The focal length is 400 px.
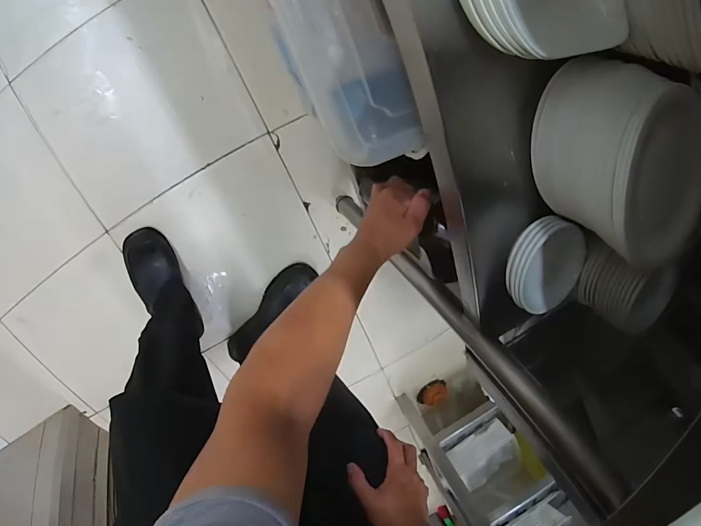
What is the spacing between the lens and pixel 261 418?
0.997 feet

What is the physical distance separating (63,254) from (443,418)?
1388 millimetres

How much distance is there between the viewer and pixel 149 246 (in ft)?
2.50

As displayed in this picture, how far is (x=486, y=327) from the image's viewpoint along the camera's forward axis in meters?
0.47

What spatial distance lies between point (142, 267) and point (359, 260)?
21.04 inches

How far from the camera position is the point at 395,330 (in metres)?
1.19

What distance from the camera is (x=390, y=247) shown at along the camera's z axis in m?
0.51

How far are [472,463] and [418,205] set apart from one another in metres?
1.07

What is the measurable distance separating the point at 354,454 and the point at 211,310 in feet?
1.62

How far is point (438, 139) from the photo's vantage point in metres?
0.35

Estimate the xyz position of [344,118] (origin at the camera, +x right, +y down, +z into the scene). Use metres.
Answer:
(-0.006, -0.152, 0.401)

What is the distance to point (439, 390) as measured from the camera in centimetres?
134.2

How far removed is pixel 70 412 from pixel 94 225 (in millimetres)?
559

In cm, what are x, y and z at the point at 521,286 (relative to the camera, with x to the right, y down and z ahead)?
(18.8, 2.3, 40.9)

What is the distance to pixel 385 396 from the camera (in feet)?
4.40

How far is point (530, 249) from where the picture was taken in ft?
1.30

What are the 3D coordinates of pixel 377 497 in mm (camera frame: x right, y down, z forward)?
(40, 313, 471)
